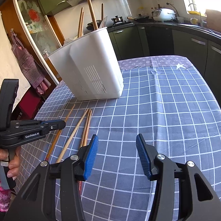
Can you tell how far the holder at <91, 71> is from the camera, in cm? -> Maybe 20.0 cm.
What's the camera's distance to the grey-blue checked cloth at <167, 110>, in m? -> About 0.177 m.
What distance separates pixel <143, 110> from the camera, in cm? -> It's roughly 19.6 cm from the lens.
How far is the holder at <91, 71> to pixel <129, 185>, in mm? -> Somewhere around 212 mm.
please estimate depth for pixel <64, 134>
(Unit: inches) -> Depth: 9.1 in.
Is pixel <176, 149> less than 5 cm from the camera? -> Nope
